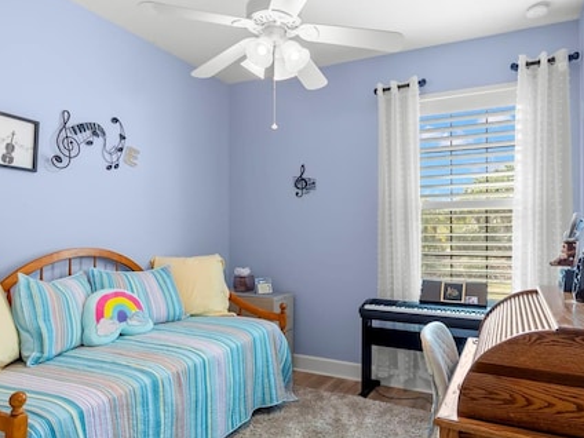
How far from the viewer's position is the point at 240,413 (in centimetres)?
264

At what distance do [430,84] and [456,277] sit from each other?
1460 millimetres

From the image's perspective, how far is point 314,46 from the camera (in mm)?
3393

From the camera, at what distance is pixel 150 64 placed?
11.1ft

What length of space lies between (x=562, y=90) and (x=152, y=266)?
10.1 ft

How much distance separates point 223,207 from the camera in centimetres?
420

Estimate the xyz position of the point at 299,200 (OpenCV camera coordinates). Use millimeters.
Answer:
(64, -162, 3903)

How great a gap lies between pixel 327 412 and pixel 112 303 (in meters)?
1.51

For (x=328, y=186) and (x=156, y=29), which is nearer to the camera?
(x=156, y=29)

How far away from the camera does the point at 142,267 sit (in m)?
3.30

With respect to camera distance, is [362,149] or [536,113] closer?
[536,113]

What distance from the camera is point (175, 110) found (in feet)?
11.9

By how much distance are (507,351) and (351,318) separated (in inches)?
98.0

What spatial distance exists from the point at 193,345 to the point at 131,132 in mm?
1638

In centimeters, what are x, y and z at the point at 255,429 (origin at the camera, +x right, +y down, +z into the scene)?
(-22, 125, 267)

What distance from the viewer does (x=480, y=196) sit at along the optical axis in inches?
129

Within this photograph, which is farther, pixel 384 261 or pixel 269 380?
pixel 384 261

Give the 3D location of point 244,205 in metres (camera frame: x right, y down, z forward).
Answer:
(-0.44, -0.12, 4.18)

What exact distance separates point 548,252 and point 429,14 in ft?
5.66

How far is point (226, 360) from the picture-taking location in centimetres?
251

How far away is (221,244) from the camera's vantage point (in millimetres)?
4154
